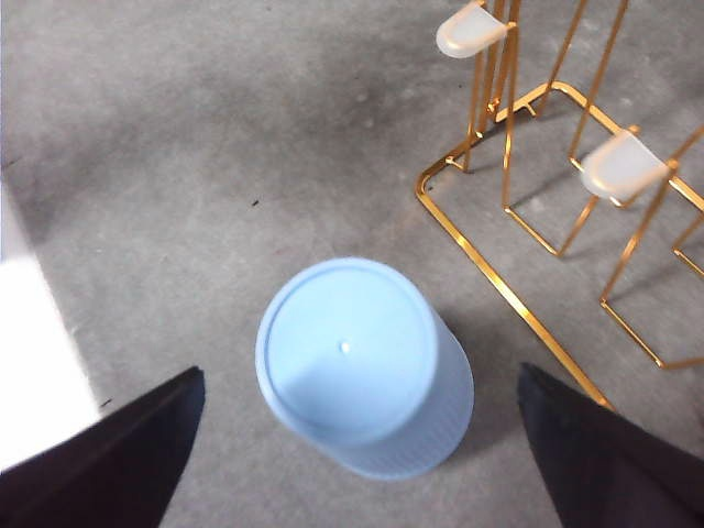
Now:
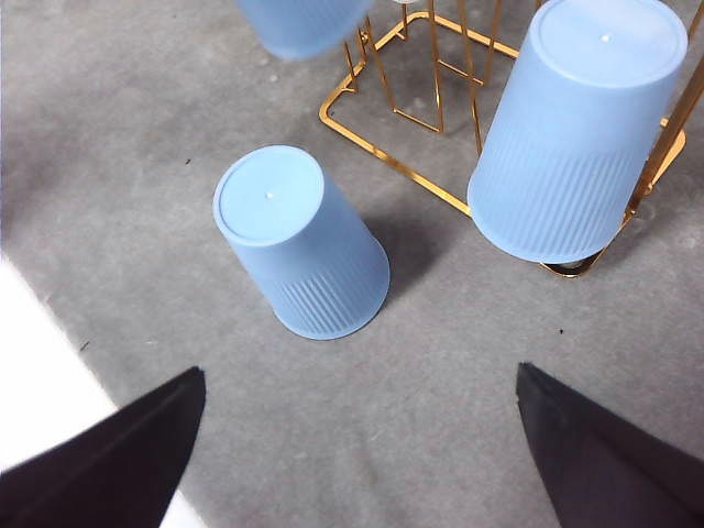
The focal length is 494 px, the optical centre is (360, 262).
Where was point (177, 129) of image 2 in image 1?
[249, 158]
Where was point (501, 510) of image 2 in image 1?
out of view
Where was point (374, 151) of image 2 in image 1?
[472, 253]
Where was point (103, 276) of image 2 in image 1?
[139, 321]
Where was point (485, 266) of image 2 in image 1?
hidden
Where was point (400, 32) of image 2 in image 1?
[533, 103]
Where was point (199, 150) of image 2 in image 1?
[270, 192]
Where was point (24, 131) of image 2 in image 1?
[79, 111]
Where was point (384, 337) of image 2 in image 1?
[441, 499]
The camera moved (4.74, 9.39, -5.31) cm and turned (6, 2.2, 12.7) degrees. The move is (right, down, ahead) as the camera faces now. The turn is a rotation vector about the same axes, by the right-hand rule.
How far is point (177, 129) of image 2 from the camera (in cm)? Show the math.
Match in image 1: (249, 158)
Lens distortion: small
Without the rotation = (249, 158) rotated by (-6, -2.2, -12.7) degrees = (216, 239)
Disparity in y = 239 - 129 = 110 px
Pixels from centre = 239 - 262 = -23 px
Depth = (focal length · move down - pixels from centre · move ahead) / disparity = (494 · 9.39 - (-23) · (-5.31)) / 110 = (4638.66 - 122.13) / 110 = 4516.53 / 110 = 41.1 cm
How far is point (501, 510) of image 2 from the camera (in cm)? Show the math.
Match in image 1: out of view, so can't triangulate
Estimated depth ≈ 25.2 cm
